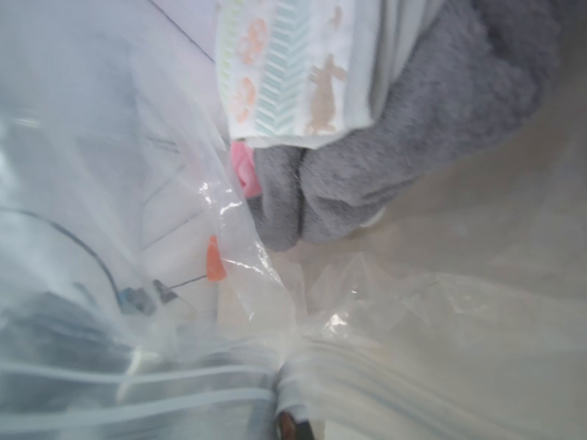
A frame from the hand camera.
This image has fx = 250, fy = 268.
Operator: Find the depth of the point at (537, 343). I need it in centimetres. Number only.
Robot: 12.6
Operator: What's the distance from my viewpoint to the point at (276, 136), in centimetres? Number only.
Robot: 15.2
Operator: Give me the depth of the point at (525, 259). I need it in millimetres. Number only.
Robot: 132
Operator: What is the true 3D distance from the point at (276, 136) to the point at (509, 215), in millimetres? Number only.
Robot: 134
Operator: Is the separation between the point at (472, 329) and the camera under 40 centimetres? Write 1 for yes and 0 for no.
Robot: 1
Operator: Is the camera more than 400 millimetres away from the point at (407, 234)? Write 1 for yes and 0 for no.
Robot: 0
